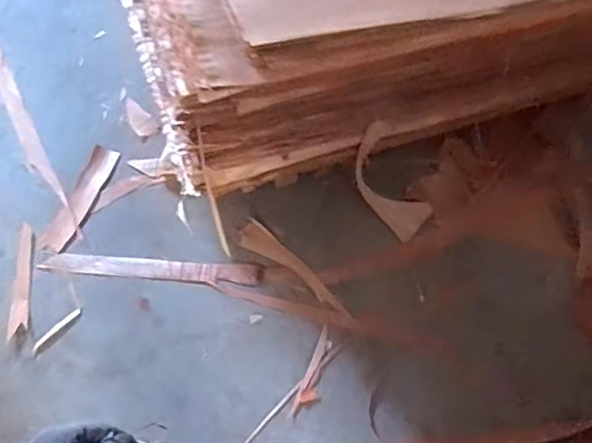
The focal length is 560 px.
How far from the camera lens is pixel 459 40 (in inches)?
42.00

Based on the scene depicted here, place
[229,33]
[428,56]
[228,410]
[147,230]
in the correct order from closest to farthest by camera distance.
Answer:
[229,33]
[428,56]
[228,410]
[147,230]

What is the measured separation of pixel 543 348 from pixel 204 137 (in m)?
0.880

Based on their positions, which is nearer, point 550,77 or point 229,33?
point 229,33

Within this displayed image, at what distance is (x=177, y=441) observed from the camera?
3.818 ft

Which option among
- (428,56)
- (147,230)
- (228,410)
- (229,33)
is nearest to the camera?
(229,33)

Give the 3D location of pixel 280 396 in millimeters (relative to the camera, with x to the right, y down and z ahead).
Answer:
(-33, 380, 1205)

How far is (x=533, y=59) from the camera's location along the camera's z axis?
113.9 centimetres

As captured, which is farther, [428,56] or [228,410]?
[228,410]

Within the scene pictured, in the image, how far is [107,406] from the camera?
1.164 m

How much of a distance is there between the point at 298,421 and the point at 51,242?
2.298 ft

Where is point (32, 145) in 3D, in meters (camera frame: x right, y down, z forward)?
(-0.667, -0.192, 1.413)

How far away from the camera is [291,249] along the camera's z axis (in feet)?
4.360

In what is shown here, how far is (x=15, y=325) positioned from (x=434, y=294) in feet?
3.073

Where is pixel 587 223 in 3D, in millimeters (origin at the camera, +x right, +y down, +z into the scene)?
(726, 4, 1377)

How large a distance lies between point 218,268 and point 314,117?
43.3 centimetres

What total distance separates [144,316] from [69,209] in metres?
0.327

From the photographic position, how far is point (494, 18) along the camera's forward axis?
1045mm

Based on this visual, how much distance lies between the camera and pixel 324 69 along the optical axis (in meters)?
1.010

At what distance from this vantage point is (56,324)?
49.08 inches

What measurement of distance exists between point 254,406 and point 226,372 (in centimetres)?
9.5

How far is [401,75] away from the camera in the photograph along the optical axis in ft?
3.609

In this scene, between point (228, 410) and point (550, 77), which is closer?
point (228, 410)
